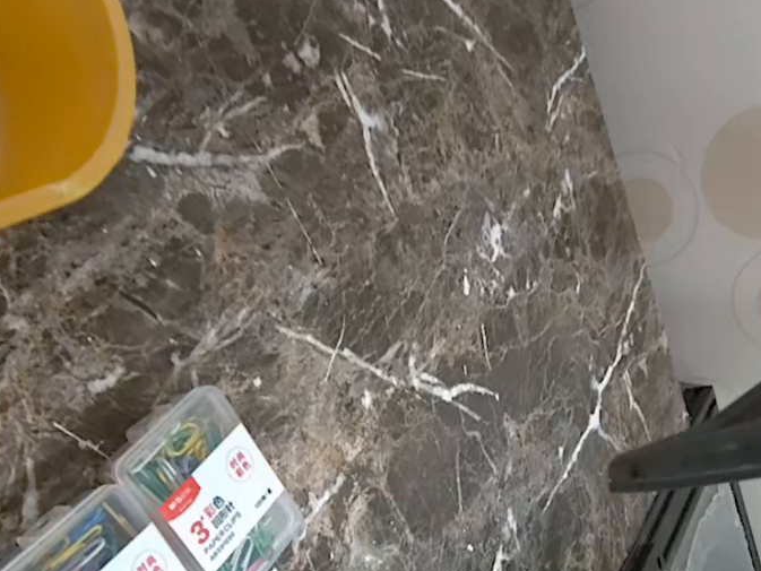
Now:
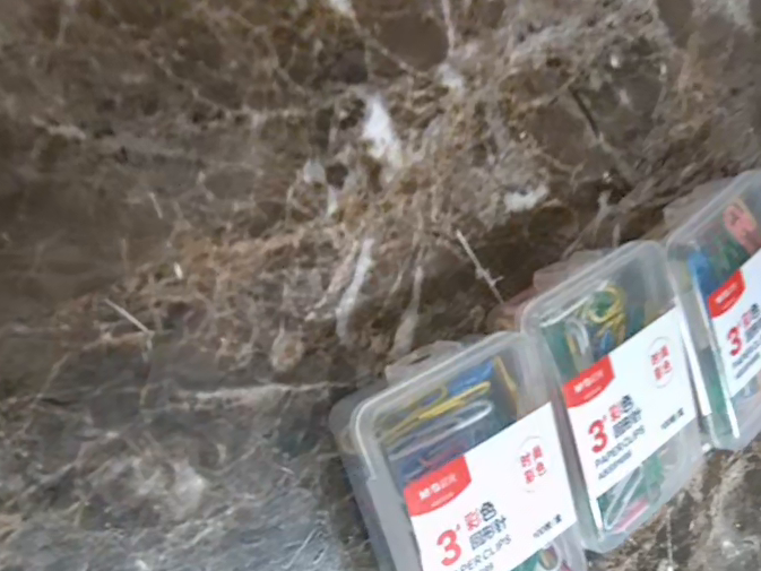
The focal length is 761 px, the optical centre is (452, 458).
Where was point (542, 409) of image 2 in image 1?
[146, 529]
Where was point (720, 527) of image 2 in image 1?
[358, 548]
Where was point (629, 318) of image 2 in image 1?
[208, 440]
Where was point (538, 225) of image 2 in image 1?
[123, 395]
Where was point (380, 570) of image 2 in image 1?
out of view
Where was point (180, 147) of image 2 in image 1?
out of view
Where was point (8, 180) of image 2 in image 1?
out of view
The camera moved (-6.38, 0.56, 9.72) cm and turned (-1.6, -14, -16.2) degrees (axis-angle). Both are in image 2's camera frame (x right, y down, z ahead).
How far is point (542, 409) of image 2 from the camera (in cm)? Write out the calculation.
In image 1: (146, 529)
Lens distortion: small
With the camera's turn undone = (146, 529) rotated by (1.6, 14, 16.2) degrees = (340, 447)
Shift in x = 340 - 542 = -202 px
Pixels from centre = 340 - 452 = -112 px
Depth = (focal length * move right - pixels from centre * move ahead) / shift = (761 * (-6.38) - (-112) * 9.72) / (-202) = (-4855.18 - (-1088.64)) / (-202) = -3766.54 / (-202) = 18.6 cm
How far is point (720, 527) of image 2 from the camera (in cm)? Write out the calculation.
In image 1: (358, 548)
Lens distortion: small
With the camera's turn undone = (358, 548) rotated by (1.6, 14, 16.2) degrees = (524, 523)
Shift in x = 524 - 720 = -196 px
Pixels from centre = 524 - 452 = 72 px
Depth = (focal length * move right - pixels from centre * move ahead) / shift = (761 * (-6.38) - 72 * 9.72) / (-196) = (-4855.18 - 699.84) / (-196) = -5555.02 / (-196) = 28.3 cm
